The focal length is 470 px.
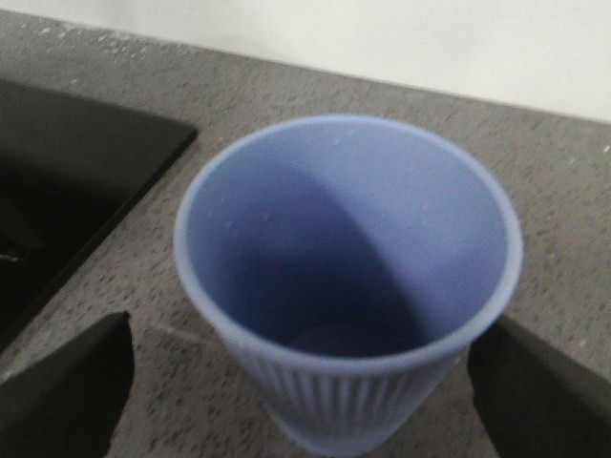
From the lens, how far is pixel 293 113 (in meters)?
0.330

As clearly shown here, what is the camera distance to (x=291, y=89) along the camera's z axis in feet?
1.147

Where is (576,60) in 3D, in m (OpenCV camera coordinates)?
(0.170, -0.098, 0.294)

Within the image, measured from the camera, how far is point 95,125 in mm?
313

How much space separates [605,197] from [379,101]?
152mm

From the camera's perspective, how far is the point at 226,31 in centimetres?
37.7

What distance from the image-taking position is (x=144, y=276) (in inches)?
9.36

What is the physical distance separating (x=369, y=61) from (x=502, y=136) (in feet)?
0.361

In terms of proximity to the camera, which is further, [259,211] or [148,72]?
[148,72]

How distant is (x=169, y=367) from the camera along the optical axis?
0.205m

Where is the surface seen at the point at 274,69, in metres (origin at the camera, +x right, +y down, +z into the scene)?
(-0.022, -0.117, 0.370)

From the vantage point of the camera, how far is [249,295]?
0.524ft

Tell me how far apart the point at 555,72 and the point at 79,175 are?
0.994 feet

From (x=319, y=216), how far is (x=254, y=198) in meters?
0.029

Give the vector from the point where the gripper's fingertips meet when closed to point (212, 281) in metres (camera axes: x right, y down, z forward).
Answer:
(-0.027, -0.015, 0.009)

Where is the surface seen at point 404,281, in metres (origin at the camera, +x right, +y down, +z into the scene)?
(0.036, 0.023, 0.167)

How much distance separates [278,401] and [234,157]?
6.8 centimetres

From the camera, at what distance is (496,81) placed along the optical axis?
32.3 cm

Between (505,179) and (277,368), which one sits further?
(505,179)

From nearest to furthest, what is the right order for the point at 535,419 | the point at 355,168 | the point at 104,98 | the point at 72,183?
1. the point at 535,419
2. the point at 355,168
3. the point at 72,183
4. the point at 104,98

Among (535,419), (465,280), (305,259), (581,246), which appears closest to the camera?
(535,419)

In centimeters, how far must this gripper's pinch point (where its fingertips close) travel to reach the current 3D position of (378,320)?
8.3

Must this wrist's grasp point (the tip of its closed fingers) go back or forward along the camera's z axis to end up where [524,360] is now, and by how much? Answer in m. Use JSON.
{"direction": "back", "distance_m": 0.025}

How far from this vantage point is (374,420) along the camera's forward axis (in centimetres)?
12.2

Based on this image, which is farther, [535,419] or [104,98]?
[104,98]

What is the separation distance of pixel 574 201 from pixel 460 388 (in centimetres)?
13.9

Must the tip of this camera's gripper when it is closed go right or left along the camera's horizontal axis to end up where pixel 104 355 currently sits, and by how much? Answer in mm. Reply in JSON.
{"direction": "left", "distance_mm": 43}
